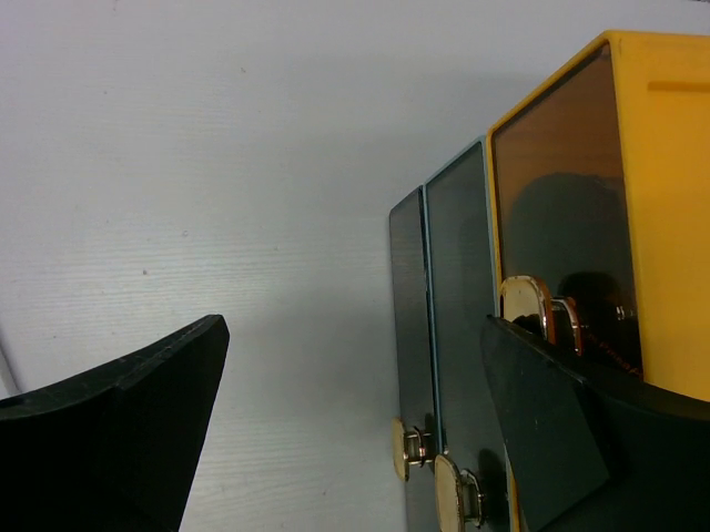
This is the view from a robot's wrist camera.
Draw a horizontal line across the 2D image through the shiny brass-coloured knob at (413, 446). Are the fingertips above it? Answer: yes
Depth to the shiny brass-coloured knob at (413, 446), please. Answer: 27.0 centimeters
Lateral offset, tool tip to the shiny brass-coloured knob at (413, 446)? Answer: right 3.8 centimeters
